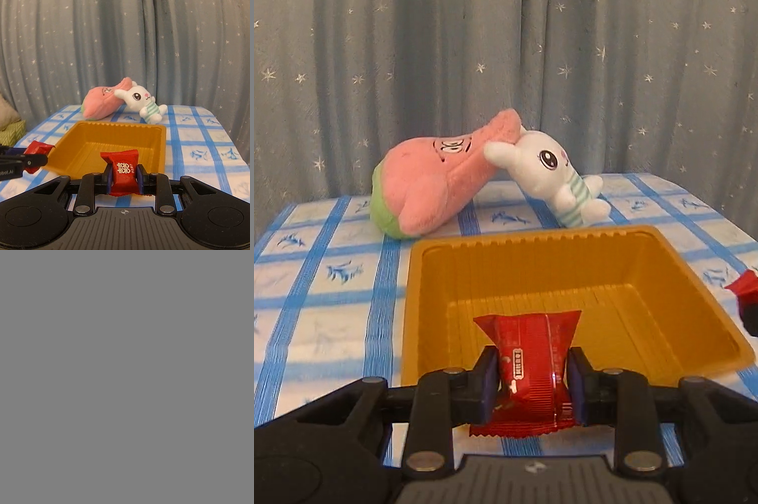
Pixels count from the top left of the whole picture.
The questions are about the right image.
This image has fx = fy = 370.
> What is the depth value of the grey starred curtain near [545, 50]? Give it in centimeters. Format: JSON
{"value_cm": 64.4}
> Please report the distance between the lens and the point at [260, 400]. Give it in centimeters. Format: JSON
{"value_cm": 27.4}
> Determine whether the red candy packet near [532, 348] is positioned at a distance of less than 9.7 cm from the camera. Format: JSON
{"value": false}
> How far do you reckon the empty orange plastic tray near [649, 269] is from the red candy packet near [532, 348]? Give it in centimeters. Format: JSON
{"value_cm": 29.3}
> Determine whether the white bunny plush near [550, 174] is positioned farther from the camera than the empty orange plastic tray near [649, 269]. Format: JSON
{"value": true}
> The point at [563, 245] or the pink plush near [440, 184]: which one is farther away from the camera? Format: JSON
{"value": "pink plush near [440, 184]"}
